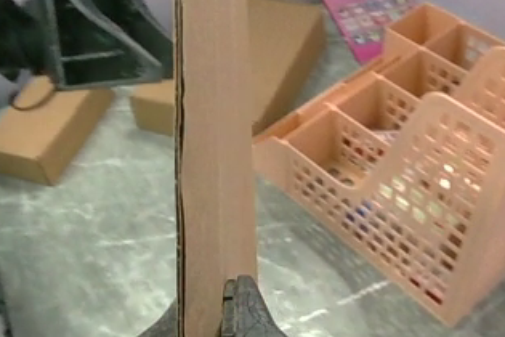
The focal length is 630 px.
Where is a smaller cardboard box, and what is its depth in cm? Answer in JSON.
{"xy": [40, 132], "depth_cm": 80.8}
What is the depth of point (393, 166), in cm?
57.5
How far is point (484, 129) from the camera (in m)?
0.460
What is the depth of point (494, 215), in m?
0.506
